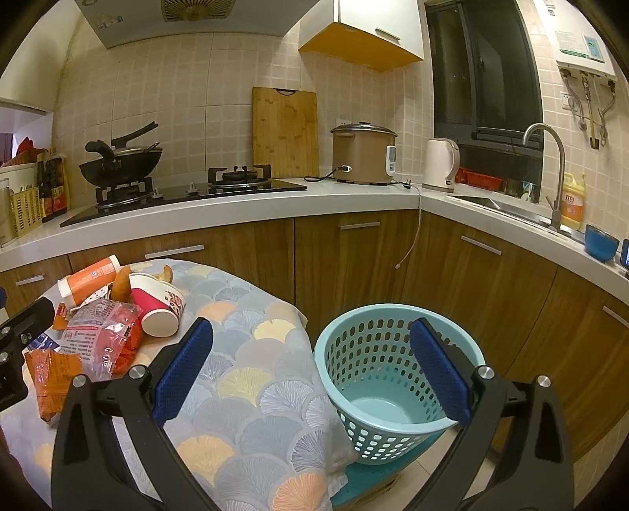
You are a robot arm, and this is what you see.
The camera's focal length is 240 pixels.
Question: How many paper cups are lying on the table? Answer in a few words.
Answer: Two cups

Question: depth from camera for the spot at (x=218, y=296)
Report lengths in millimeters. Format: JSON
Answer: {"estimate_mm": 354}

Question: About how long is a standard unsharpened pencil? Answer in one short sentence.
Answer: A standard unsharpened pencil is about 19 centimetres long.

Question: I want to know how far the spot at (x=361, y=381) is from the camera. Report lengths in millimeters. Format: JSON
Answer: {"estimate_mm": 474}

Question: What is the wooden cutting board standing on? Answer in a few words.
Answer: The kitchen counter

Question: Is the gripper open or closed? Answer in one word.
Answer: Open

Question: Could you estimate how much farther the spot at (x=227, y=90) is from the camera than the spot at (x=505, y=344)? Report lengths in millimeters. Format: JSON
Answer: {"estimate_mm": 336}

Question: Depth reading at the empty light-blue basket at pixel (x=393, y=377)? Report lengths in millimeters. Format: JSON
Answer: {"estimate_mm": 466}

